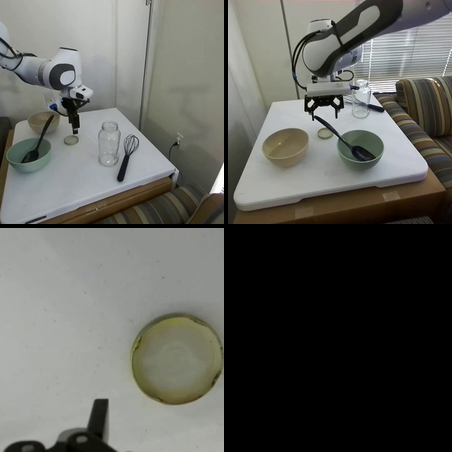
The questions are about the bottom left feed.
the lid at [177, 359] grasp width: 69 millimetres
the lid at [177, 359] z-depth: 223 millimetres
